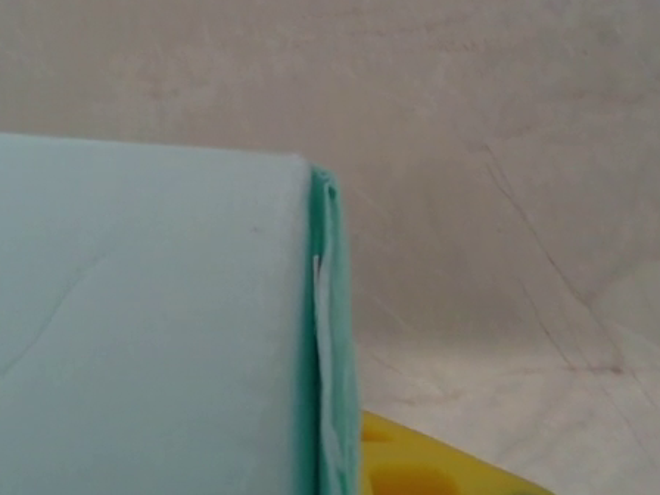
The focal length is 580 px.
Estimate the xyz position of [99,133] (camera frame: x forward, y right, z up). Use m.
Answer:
(0.148, -0.061, 0.030)

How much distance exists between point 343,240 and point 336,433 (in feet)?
0.210

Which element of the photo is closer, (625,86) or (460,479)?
(460,479)

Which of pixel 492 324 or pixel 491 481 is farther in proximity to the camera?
pixel 492 324

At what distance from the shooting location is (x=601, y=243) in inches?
5.25

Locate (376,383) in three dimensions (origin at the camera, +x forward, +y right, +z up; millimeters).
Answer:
(142, 11, -33)

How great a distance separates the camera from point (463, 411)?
0.140 metres

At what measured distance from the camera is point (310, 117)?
140 millimetres

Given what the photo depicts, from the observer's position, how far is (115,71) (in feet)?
0.479

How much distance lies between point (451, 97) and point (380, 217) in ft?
0.106

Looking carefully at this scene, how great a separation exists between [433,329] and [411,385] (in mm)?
14

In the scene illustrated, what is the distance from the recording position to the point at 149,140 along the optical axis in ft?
0.479

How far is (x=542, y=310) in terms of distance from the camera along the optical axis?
136mm

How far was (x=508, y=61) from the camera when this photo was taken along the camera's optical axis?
0.133 meters

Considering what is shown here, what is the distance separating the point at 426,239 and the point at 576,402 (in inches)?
1.97

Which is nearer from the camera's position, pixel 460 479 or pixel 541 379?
pixel 460 479

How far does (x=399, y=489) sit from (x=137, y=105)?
11.5cm

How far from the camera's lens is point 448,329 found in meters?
0.139

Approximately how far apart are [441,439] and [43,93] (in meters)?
0.135

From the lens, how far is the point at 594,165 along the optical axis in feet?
0.435

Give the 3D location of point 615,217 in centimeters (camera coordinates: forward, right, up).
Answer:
(13.3, 6.4, 0.7)
